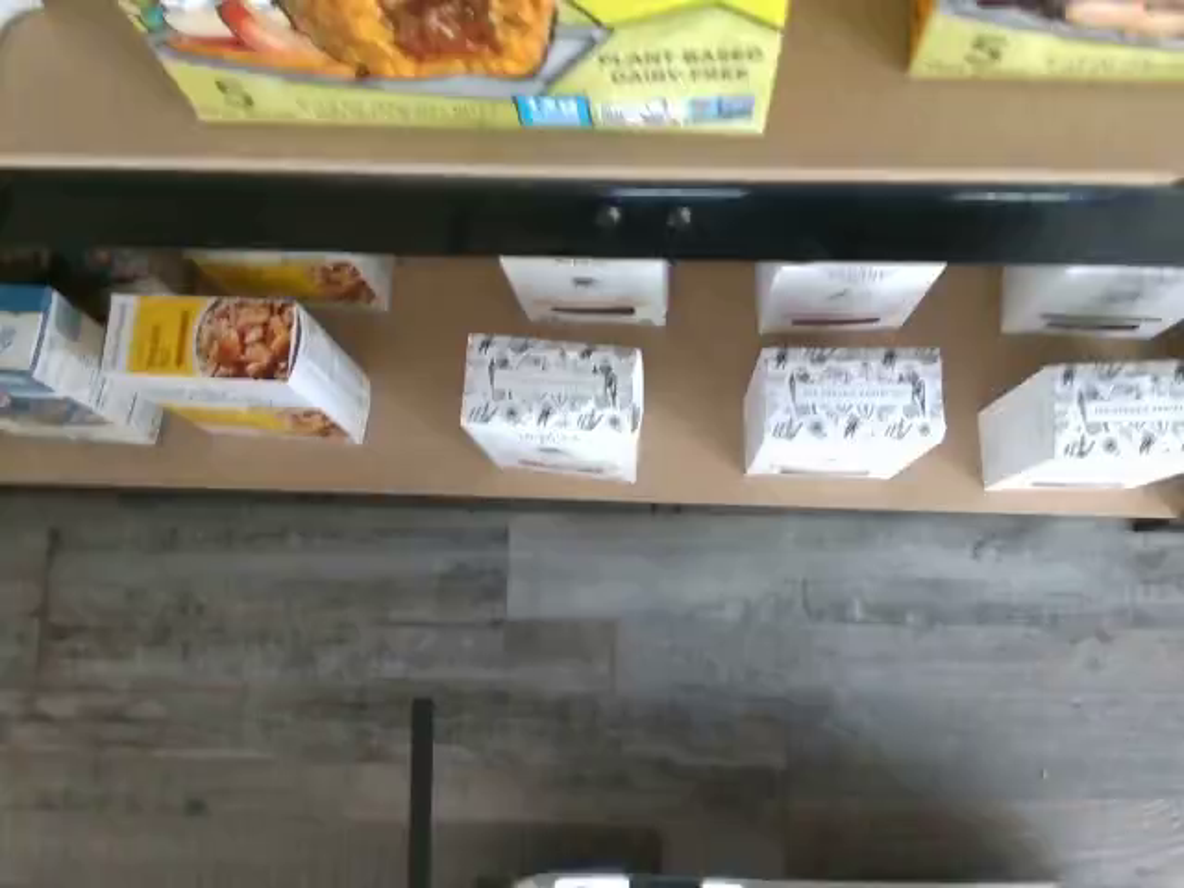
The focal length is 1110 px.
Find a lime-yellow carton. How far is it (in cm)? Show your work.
Location: (685, 65)
Edges: (165, 66), (776, 66)
Size in the image = 776 - 165 = 611 px
True size ~ 15.1 cm
Distance = focal length * true size / size in the image = 1110 * 15.1 / 611 = 27.4 cm
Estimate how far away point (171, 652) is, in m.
1.006
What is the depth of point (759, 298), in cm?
92.5
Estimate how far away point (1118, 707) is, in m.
0.955
